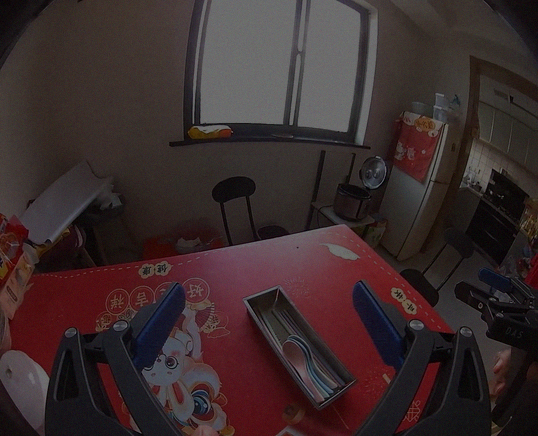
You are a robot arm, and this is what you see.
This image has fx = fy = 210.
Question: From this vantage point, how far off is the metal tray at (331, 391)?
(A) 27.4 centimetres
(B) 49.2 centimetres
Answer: (A)

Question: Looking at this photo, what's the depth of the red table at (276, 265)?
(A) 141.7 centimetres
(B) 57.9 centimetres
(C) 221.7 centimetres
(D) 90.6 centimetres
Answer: (B)

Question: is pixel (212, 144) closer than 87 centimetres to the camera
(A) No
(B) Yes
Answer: (A)

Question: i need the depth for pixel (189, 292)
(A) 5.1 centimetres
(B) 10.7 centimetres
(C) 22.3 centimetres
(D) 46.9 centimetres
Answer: (D)

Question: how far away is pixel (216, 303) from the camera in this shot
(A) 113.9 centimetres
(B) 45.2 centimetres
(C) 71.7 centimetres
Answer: (B)

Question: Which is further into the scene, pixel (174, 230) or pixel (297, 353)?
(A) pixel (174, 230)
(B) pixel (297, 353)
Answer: (A)

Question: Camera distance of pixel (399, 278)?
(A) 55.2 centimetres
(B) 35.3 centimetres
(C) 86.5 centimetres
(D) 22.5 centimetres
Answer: (A)

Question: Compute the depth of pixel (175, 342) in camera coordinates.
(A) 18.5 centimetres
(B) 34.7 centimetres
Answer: (B)

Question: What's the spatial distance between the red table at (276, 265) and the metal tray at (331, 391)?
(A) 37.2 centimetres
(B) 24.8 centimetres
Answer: (A)

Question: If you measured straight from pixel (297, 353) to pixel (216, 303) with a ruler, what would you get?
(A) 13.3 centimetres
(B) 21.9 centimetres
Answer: (B)

